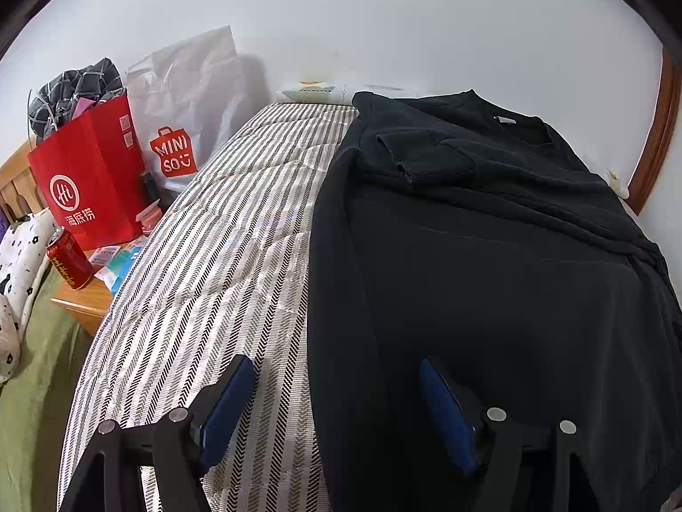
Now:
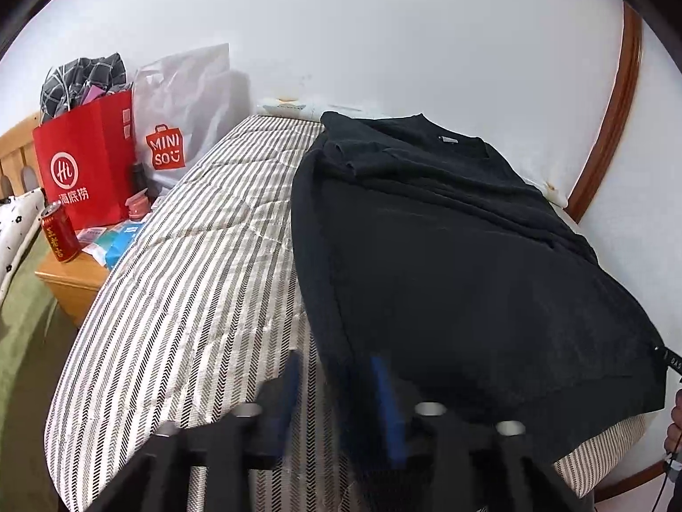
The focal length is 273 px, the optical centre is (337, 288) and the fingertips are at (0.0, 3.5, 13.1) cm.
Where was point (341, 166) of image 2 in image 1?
[388, 170]
